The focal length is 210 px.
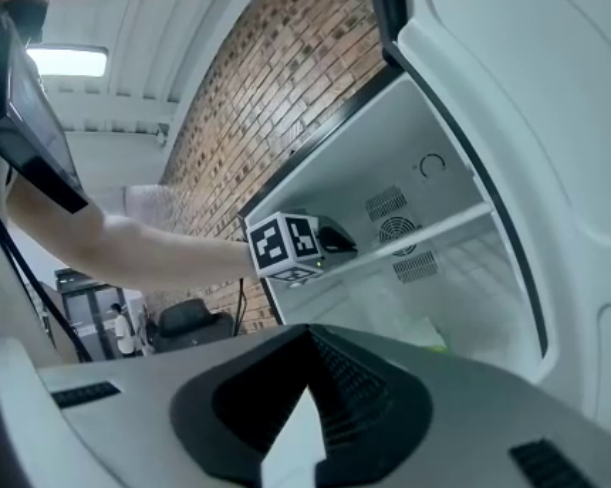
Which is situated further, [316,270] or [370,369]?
[316,270]

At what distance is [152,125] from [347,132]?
7.731 feet

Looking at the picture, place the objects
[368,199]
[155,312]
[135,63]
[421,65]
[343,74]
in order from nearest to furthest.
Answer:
1. [421,65]
2. [368,199]
3. [343,74]
4. [135,63]
5. [155,312]

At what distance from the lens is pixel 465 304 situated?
13.03 inches

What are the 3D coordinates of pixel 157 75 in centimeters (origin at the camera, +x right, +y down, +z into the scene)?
(-121.5, -130.9, 118.3)

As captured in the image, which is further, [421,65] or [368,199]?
[368,199]

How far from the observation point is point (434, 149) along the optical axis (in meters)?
0.310

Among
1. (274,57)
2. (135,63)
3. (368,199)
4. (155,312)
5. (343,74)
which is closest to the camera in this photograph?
(368,199)

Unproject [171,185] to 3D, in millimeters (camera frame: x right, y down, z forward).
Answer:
(-1221, -506, 1695)

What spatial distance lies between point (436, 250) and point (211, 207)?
3.923ft

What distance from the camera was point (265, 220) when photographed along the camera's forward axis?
10.55 inches

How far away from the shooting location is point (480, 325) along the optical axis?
313 millimetres

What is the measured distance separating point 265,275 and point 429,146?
338 millimetres

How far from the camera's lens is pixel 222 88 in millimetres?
943

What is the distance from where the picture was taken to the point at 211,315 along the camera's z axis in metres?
1.125

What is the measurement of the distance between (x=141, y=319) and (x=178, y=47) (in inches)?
186.38

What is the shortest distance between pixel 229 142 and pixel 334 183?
2.816ft

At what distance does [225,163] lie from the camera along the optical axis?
3.362 feet

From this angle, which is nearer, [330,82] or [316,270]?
[316,270]

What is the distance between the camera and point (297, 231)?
10.70 inches

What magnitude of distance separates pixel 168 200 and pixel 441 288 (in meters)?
2.202

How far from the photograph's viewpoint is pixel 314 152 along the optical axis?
0.834 ft

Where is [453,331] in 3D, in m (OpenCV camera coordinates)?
(0.281, 0.175, 0.353)
